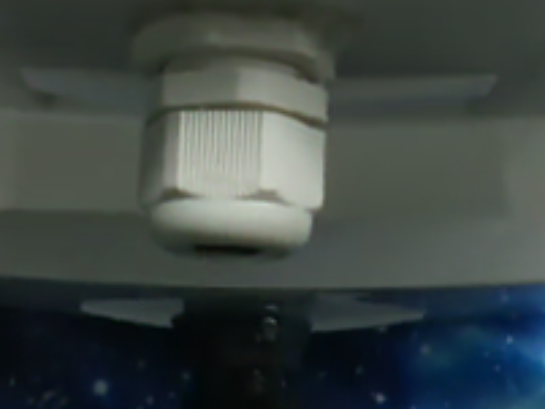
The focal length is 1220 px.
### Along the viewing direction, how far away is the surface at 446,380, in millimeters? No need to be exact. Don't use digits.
Three hundred thirty-eight millimetres.

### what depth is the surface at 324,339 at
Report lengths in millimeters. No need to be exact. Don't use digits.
Three hundred forty millimetres.

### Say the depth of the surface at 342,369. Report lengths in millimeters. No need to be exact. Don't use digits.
Three hundred thirty-eight millimetres.

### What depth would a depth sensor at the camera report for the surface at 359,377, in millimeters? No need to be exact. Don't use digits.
Three hundred thirty-eight millimetres.

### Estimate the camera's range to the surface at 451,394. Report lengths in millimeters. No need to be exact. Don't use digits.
Three hundred thirty-seven millimetres.

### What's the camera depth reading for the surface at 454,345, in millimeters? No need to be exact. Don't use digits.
Three hundred forty millimetres.

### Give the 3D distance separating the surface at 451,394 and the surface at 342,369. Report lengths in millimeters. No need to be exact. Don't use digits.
Thirty millimetres.

